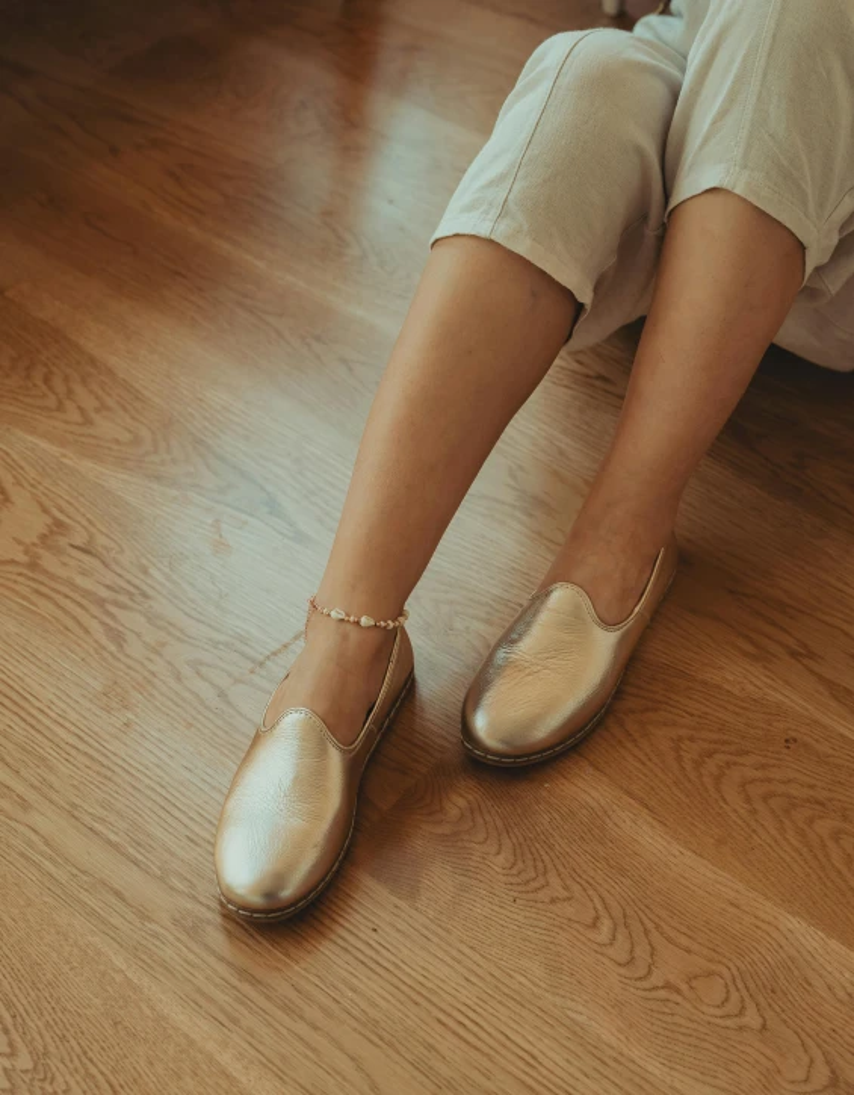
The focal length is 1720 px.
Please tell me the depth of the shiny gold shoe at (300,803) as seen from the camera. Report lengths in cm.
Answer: 114.8
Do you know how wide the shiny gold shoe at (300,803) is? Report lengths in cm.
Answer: 8.7
